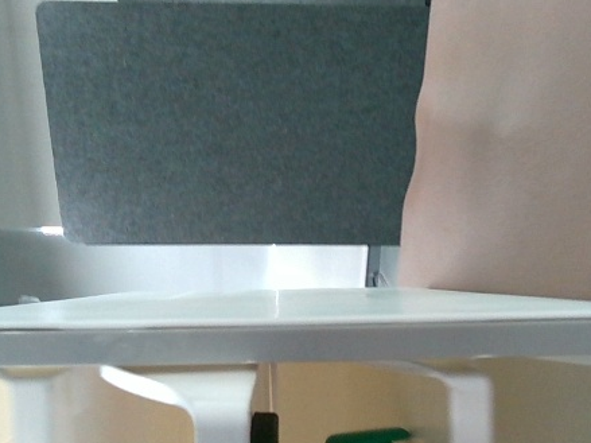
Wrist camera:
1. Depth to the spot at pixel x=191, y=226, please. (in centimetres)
263.6
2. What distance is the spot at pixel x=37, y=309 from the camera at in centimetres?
22.9
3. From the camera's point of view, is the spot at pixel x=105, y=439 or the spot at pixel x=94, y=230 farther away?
spot at pixel x=94, y=230
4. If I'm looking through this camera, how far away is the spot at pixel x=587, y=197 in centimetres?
25.9
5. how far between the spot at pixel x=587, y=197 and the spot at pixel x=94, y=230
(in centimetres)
263.2
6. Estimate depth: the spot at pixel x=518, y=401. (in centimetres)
25.3
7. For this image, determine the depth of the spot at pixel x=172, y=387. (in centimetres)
13.3
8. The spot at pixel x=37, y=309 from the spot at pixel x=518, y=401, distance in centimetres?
23.4
